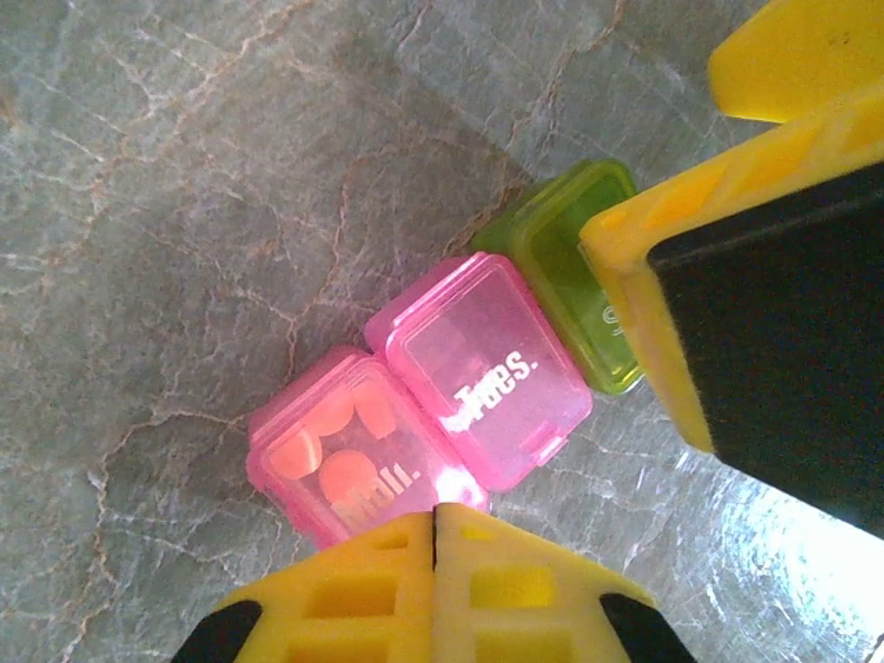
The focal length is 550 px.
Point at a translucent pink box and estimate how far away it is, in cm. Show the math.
Pixel: (467, 339)
Edges: (428, 413), (545, 321)
Size in pixels = √((545 - 428)² + (413 - 321)²) = 149 px
True size ≈ 2.7 cm
Distance from the camera = focal length × true size / size in pixels = 550 × 2.7 / 149 = 10.0 cm
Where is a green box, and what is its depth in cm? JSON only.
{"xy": [535, 234], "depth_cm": 9.6}
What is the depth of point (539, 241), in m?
0.10
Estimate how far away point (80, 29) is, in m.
0.09
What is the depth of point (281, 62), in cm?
9.9
